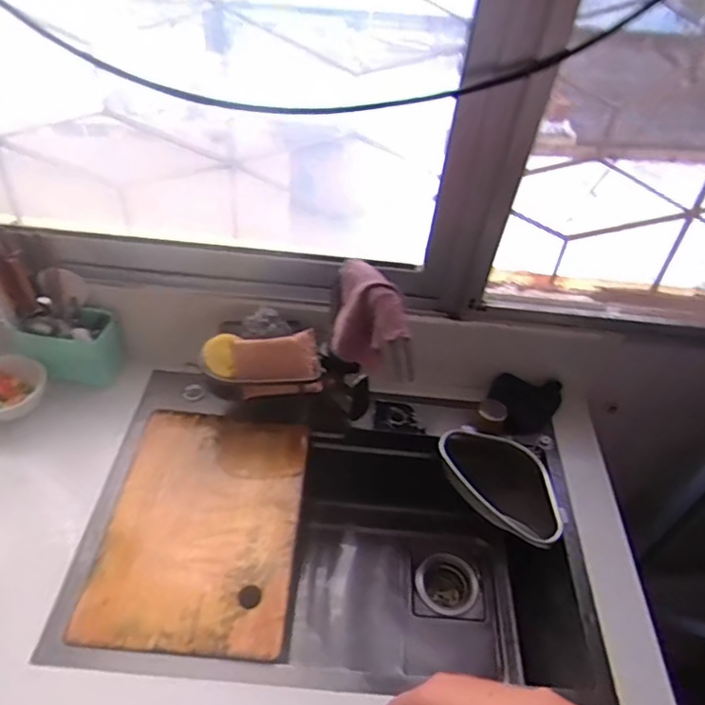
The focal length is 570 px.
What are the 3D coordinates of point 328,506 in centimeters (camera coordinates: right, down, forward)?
(-4.2, 27.4, 101.6)

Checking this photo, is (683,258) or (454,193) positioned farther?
(683,258)

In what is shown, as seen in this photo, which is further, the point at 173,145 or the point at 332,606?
the point at 332,606

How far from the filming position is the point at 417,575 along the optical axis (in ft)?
3.325

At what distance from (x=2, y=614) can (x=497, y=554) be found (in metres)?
0.760

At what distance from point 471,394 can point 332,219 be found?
38.2 cm

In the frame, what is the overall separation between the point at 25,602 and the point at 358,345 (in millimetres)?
509

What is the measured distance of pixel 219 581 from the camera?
28.23 inches

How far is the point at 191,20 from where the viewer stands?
0.739 metres

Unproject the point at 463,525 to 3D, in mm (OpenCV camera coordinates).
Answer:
(201, 312, 1029)

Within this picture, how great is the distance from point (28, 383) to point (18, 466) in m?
0.123

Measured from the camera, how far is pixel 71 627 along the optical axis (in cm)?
66.6

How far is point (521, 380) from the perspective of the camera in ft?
3.157

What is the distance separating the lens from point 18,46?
0.773 meters

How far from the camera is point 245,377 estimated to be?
811 millimetres

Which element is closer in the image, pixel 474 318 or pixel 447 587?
pixel 474 318

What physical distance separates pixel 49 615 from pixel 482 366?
69.6 centimetres

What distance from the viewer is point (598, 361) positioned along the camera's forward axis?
938 mm

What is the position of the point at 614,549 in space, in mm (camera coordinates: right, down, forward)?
(387, 292, 840)

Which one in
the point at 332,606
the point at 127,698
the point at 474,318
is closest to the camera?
the point at 127,698

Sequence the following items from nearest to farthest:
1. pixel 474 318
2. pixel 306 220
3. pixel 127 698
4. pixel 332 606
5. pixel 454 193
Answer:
1. pixel 127 698
2. pixel 454 193
3. pixel 474 318
4. pixel 306 220
5. pixel 332 606

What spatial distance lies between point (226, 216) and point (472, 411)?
20.66 inches

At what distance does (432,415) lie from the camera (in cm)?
93.2
